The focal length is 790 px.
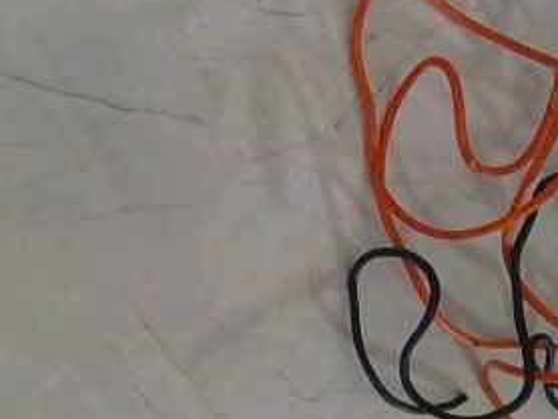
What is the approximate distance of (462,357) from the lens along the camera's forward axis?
0.588 ft

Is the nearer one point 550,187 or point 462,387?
point 550,187

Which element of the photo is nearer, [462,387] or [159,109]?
[159,109]

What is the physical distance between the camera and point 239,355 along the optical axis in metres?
0.165

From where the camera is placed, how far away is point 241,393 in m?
0.166

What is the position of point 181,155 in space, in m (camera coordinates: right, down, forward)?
(-0.019, -0.011, 0.155)

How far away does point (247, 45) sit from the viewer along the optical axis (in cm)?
15.6

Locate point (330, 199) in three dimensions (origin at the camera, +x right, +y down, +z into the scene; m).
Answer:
(0.010, -0.002, 0.165)

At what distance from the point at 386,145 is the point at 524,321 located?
52 mm

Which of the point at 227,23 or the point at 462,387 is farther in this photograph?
the point at 462,387

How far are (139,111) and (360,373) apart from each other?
7.4cm

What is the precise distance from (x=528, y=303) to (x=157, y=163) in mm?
88

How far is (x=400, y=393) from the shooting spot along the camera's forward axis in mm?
178

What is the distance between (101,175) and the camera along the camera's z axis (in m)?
0.152

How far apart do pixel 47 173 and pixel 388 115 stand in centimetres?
6.9

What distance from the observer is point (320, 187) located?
0.539 ft

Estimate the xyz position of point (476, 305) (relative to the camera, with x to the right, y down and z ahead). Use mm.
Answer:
(43, 21, 178)

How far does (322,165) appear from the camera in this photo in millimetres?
164

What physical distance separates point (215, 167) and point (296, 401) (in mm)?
54

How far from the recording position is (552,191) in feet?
0.477

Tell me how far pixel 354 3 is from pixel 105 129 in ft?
0.180
